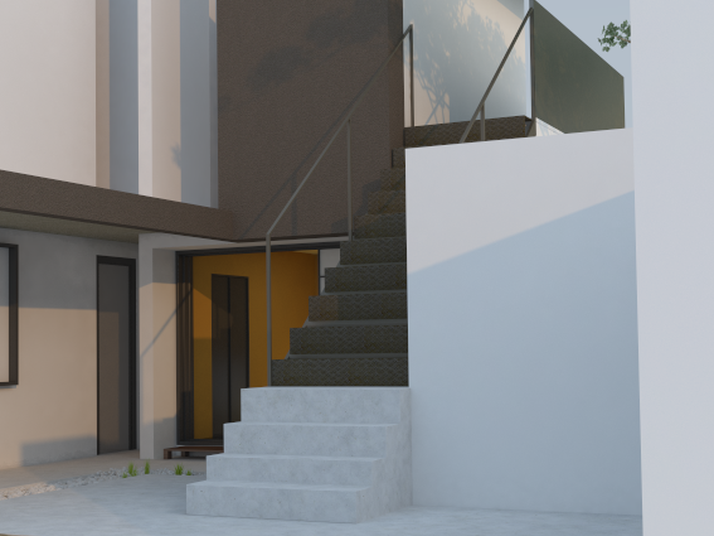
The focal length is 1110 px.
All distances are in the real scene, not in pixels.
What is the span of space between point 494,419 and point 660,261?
14.8ft

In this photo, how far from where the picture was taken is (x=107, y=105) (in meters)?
12.4

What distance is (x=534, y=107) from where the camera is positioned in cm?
942

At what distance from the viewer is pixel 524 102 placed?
41.9ft

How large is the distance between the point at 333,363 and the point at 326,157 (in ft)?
9.40

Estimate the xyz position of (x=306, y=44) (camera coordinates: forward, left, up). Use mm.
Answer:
(9969, 438, 1973)

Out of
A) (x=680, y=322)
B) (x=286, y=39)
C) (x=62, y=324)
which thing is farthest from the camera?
(x=62, y=324)

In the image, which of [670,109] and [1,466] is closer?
[670,109]

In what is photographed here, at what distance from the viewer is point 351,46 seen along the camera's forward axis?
9.76 meters

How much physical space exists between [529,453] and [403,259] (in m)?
2.23

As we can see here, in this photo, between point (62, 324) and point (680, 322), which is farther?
point (62, 324)

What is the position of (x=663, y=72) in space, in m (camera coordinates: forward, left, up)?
(2.33, -0.65, 0.42)

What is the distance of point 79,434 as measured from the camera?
36.7 ft

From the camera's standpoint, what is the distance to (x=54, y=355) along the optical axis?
1095 cm

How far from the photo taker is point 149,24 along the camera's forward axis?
11.2 meters

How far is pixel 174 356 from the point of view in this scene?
1125 centimetres

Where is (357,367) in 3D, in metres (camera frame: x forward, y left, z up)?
(7.37, 0.00, -0.66)

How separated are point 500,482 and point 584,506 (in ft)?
1.77

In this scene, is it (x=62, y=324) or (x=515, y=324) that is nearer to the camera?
(x=515, y=324)

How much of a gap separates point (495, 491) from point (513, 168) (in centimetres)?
196

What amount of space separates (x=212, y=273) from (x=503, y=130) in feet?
12.9

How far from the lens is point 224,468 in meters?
6.93

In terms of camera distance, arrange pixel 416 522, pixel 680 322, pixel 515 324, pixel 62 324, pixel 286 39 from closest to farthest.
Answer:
pixel 680 322 < pixel 416 522 < pixel 515 324 < pixel 286 39 < pixel 62 324
